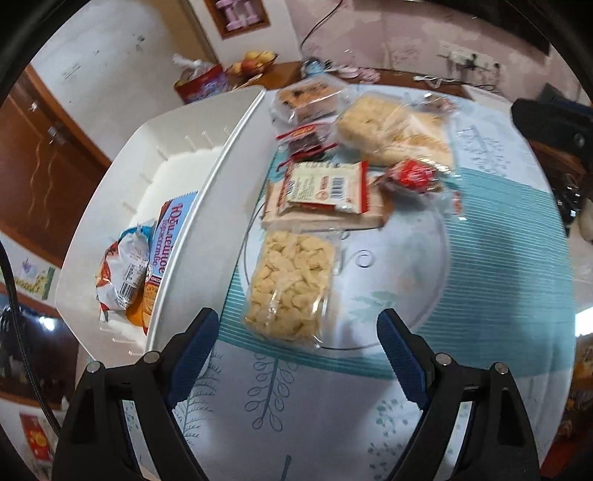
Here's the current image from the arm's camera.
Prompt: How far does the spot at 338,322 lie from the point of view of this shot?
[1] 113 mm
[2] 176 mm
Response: [2]

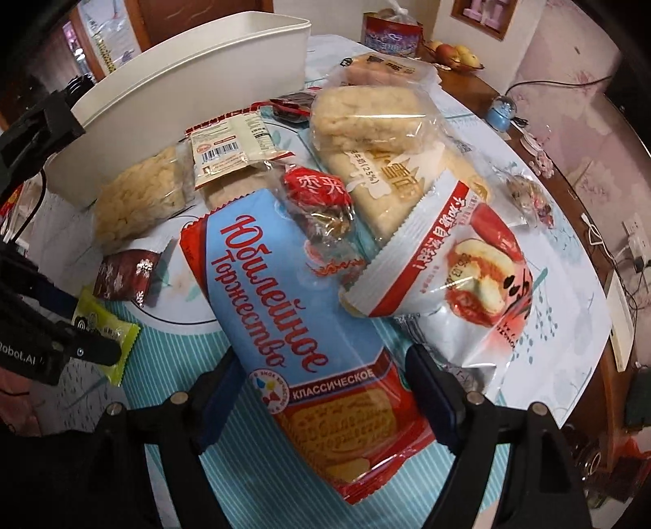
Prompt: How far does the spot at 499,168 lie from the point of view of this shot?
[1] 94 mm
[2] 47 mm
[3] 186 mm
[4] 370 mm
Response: [3]

